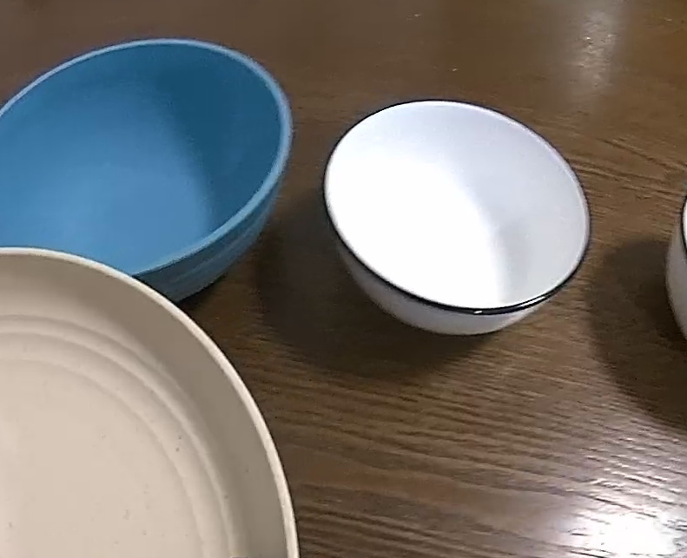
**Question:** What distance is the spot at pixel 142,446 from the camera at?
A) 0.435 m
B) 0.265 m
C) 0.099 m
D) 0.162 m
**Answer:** D)

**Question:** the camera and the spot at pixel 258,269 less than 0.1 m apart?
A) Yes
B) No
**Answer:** B)

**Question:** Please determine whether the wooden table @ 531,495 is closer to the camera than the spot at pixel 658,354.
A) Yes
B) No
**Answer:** A)

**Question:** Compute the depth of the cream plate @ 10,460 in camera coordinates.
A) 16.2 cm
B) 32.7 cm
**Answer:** A)

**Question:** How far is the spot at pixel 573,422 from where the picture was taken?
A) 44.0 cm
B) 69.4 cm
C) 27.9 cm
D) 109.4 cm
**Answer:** C)

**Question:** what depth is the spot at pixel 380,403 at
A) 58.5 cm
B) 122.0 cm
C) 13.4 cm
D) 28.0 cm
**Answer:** D)

